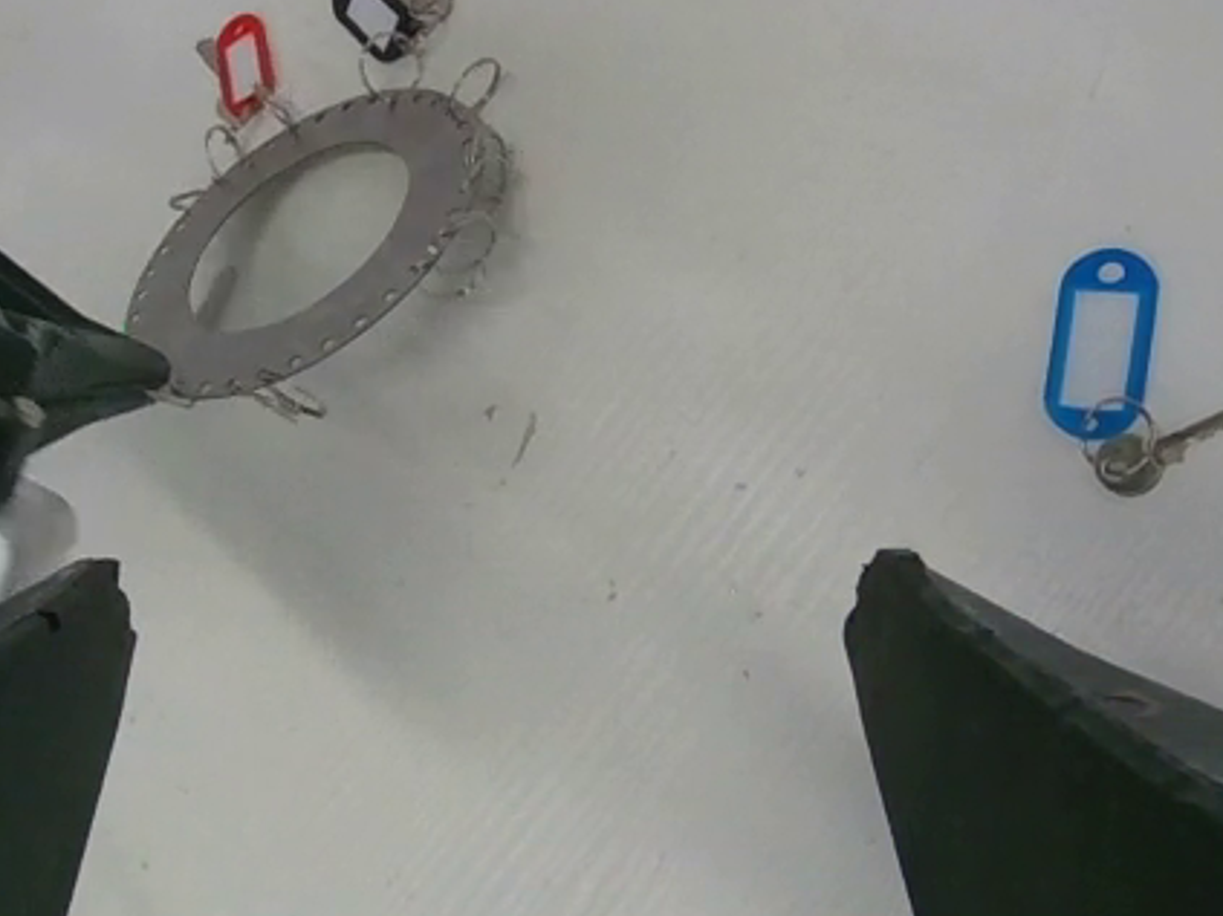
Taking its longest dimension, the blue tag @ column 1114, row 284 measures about 2 inches.
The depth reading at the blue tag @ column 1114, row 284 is 12 inches.
